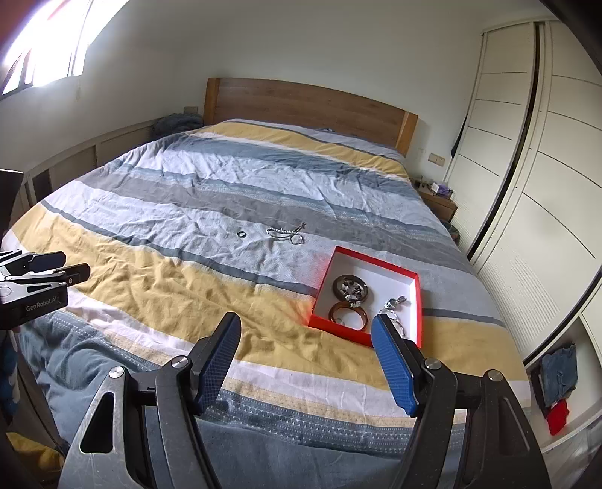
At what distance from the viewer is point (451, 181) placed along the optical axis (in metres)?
1.775

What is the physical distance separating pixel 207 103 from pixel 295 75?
32.36 inches

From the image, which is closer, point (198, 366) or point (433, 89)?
point (198, 366)

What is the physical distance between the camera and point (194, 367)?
2.86 inches

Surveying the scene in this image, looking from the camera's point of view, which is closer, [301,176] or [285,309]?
[285,309]

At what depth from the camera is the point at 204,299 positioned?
0.370m

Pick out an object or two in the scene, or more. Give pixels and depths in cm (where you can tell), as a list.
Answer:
- small dark ring (241, 234)
- bedside table (437, 198): 164.4 cm
- red box (388, 268): 51.0 cm
- beaded bracelet (286, 234)

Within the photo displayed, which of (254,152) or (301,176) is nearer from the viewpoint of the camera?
(301,176)

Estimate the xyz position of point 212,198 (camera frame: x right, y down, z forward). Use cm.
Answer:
(-29.5, -18.3, 67.2)

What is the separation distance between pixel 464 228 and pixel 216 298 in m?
1.824

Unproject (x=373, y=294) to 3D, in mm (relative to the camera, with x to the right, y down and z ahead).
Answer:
(142, 81, 472)

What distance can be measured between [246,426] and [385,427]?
7.45 inches

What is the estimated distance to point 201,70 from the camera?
1.445m

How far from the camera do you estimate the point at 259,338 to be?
34.2 centimetres

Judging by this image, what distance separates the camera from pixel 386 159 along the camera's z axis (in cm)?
147.7

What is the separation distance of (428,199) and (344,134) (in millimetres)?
856

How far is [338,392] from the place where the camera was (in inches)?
11.41

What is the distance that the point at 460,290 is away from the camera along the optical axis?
0.533m
